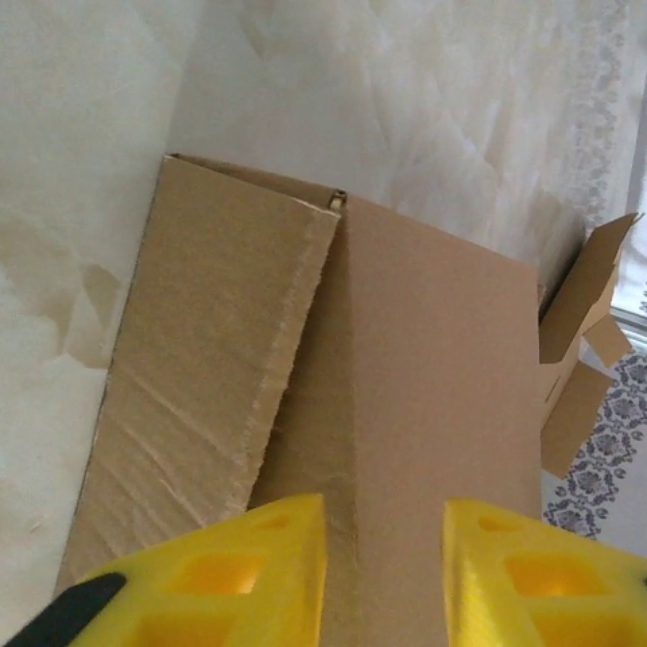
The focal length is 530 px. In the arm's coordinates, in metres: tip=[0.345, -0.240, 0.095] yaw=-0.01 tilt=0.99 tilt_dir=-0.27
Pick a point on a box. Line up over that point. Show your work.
Box: at (414, 364)
Going straight down, the gripper lands at: (263, 446)
Gap right in the picture ≈ 0.035 m
Gap up in the picture ≈ 0.002 m
Picture right, in the arm's axes = (cos(yaw), sin(yaw)) = (cos(-0.01), sin(-0.01)) = (1.000, -0.010)
Picture up, in the arm's axes = (-sin(yaw), cos(yaw)) = (0.010, 1.000)
Move = gap right × picture right + gap up × picture up = 0.035 × (1.000, -0.010) + 0.002 × (0.010, 1.000) = (0.035, 0.002) m
Target = tip + move = (0.345, -0.240) + (0.035, 0.002) = (0.380, -0.238) m
Length of the move = √(0.035² + 0.002²) = 0.035 m
Lined up to begin with (within 0.02 m)? 0.035 ≥ 0.02, so no
